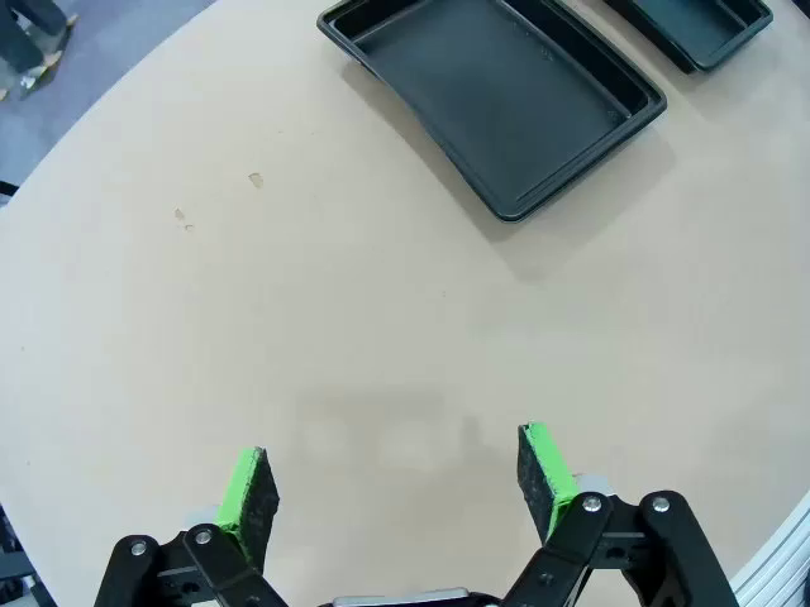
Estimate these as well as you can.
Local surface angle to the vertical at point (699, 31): 89°
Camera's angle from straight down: 10°
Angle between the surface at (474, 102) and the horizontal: 1°
